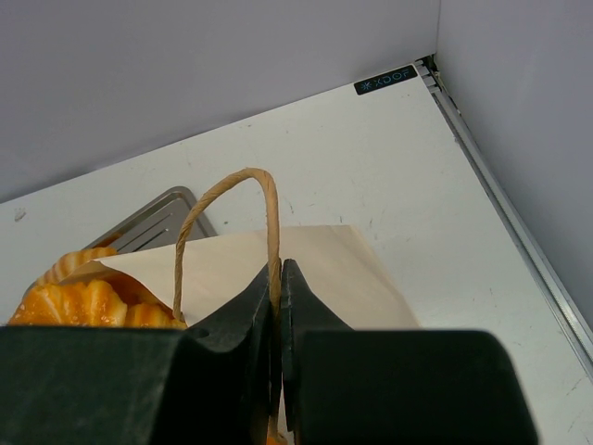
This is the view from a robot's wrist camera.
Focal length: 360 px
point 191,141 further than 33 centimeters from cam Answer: yes
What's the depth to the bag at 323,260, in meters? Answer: About 0.524 meters.
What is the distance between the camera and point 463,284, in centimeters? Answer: Roughly 46.8 centimeters from the viewpoint.
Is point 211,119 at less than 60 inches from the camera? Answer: yes
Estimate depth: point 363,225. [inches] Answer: Looks like 21.2 inches.
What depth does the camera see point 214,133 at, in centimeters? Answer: 70.0 centimeters.
